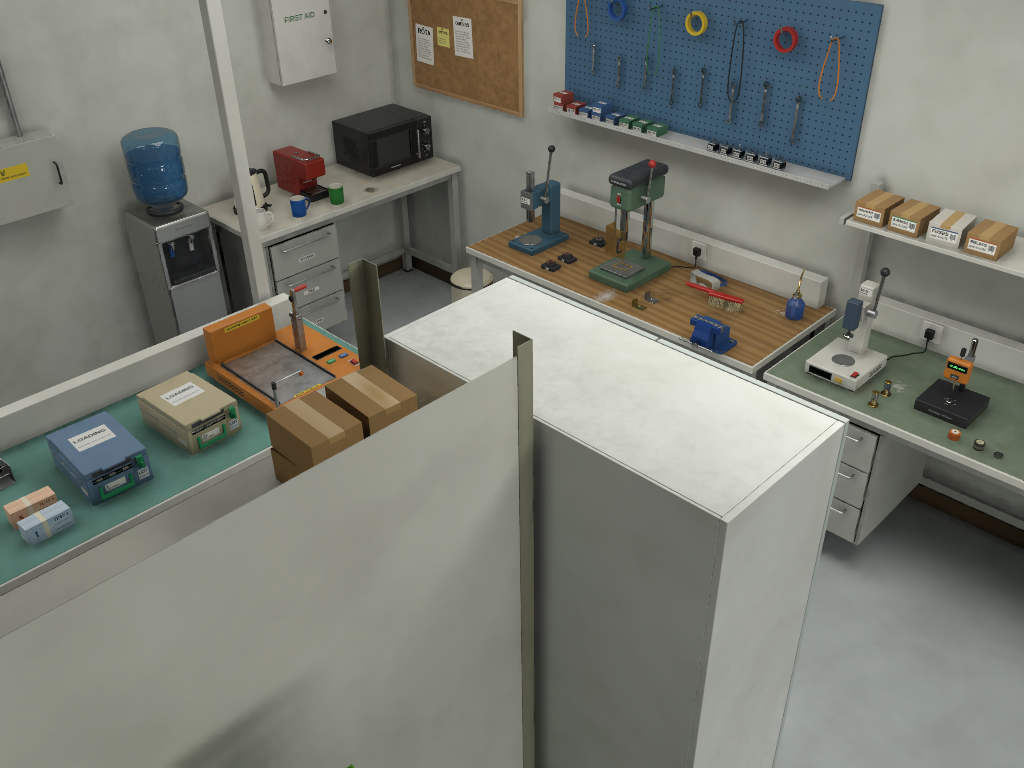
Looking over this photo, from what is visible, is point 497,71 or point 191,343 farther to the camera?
point 497,71

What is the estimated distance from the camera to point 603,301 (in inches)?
173.21

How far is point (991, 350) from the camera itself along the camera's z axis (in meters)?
3.81

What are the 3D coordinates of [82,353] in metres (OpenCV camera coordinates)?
(-2.266, -0.161, 5.092)

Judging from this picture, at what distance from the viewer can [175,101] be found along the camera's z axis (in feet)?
16.20

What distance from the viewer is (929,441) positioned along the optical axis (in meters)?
3.48

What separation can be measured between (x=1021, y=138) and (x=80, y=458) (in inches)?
137.80

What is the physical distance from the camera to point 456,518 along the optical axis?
1798 mm

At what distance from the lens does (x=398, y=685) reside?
1.87 m

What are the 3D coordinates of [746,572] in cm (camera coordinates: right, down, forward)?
(43.3, 34.8, 178.1)

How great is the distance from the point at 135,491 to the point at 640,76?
9.577 ft

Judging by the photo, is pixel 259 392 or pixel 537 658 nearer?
pixel 537 658

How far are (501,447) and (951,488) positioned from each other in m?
3.10

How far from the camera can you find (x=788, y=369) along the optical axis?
389.2 centimetres

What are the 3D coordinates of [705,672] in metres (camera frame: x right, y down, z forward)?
(0.367, 0.548, 1.832)

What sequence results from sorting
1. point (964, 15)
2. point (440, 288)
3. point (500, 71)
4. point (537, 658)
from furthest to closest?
point (440, 288)
point (500, 71)
point (964, 15)
point (537, 658)

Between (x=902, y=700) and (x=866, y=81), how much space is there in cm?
236.1

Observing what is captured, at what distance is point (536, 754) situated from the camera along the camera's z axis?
8.068ft

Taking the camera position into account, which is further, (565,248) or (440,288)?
(440,288)

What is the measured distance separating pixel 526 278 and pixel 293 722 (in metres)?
3.27

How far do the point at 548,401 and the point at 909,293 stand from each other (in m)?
2.68

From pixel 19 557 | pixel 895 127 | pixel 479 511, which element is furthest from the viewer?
pixel 895 127

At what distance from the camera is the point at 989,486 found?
4154mm
